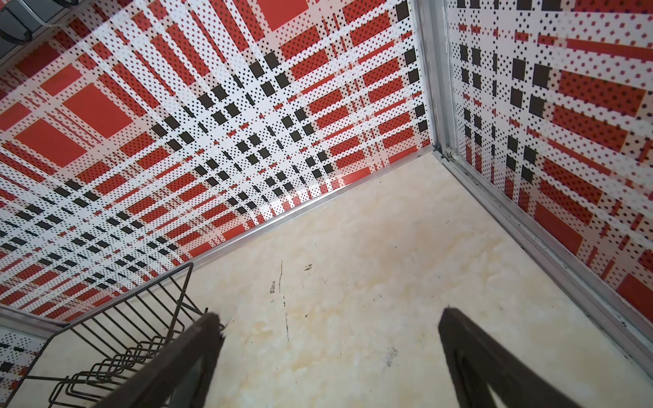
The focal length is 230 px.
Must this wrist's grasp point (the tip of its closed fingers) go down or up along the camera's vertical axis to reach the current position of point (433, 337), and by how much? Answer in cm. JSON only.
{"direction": "down", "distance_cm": 10.2}

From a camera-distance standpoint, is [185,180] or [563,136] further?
[185,180]

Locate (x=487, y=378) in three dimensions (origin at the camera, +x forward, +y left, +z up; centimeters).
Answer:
(6.9, -4.7, -5.1)

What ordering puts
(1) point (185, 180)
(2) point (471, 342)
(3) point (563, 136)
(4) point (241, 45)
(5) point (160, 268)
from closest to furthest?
(2) point (471, 342), (3) point (563, 136), (4) point (241, 45), (1) point (185, 180), (5) point (160, 268)

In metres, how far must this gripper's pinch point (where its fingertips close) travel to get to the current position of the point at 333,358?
0.254

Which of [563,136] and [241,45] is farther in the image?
[241,45]

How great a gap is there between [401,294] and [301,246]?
0.704 ft

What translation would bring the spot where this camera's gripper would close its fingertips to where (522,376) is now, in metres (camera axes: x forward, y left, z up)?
(-0.033, -0.053, 0.006)

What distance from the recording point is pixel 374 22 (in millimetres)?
378

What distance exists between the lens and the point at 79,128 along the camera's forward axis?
16.05 inches

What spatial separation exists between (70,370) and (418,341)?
0.771 metres

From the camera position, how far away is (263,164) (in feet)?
1.699

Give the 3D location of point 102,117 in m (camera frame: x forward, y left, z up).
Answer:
(0.403, 0.404, 0.136)

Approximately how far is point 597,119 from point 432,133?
0.306 m

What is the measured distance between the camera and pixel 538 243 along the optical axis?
32.9 centimetres

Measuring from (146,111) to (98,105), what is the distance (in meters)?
0.069

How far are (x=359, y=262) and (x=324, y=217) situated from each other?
139 mm

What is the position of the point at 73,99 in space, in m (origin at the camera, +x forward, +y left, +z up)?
(0.379, 0.427, 0.155)

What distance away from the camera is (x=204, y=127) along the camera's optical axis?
447mm

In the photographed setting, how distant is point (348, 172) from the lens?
1.798ft

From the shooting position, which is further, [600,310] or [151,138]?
[151,138]

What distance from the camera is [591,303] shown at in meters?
0.259

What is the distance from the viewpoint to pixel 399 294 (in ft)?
1.042

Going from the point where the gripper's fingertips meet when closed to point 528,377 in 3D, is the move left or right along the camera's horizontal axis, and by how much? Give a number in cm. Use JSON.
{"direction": "right", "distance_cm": 5.4}

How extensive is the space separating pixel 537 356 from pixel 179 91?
59.5 centimetres

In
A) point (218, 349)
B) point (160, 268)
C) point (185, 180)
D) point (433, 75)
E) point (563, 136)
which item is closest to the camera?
point (218, 349)

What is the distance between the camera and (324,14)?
14.29 inches
